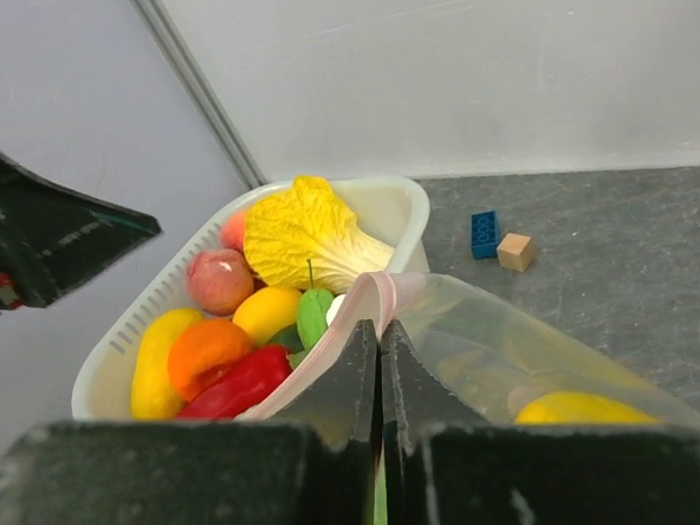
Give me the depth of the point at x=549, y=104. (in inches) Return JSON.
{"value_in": 25.5}
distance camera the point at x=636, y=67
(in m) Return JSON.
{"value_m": 0.570}
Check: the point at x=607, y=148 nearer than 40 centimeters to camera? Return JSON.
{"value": false}
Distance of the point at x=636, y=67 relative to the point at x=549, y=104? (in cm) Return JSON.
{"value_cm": 10.9}
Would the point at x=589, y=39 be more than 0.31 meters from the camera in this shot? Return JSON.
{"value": true}
